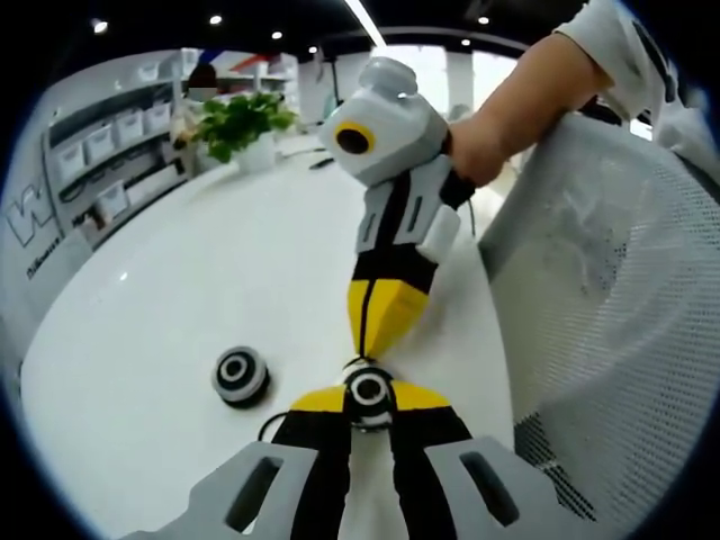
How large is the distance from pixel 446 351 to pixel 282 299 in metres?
0.15

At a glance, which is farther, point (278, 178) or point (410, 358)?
point (278, 178)

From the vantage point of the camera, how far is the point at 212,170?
3.363 feet

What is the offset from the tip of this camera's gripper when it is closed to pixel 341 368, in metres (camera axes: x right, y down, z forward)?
(-0.020, 0.005, 0.038)

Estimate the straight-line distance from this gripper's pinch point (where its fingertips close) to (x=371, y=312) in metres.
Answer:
0.04

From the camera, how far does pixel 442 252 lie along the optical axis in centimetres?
13.0

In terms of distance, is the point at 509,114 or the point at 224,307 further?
the point at 224,307

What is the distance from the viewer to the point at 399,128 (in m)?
0.12

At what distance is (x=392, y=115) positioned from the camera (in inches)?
4.66

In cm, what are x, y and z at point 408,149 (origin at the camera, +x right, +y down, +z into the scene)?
(2.7, -8.0, 13.4)

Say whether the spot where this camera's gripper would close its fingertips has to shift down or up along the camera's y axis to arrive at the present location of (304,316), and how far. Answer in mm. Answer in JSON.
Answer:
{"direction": "up", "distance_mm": 25}

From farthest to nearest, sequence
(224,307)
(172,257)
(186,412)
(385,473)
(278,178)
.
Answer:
(278,178) > (172,257) > (224,307) > (186,412) > (385,473)

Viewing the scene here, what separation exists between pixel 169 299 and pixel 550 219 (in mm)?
427

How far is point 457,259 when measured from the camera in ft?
0.78

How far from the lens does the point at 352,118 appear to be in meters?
0.12

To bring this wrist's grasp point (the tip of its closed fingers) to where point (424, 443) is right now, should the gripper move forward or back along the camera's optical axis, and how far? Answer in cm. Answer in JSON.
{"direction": "back", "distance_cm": 5.4}

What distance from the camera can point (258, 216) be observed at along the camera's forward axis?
1.219 ft

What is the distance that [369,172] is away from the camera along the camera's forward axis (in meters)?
0.17

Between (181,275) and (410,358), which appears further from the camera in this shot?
(181,275)

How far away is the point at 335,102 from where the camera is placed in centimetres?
166.8

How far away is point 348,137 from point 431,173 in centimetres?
5.9

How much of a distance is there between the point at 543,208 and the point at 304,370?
0.840ft

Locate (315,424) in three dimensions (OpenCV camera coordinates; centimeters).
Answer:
(-1.7, 5.0, 6.8)

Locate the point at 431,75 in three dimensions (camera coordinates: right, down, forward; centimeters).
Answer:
(131.8, -400.3, 340.4)

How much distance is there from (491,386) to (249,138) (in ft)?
2.64

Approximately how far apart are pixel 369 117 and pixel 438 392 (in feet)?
0.58

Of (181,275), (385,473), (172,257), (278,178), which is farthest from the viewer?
(278,178)
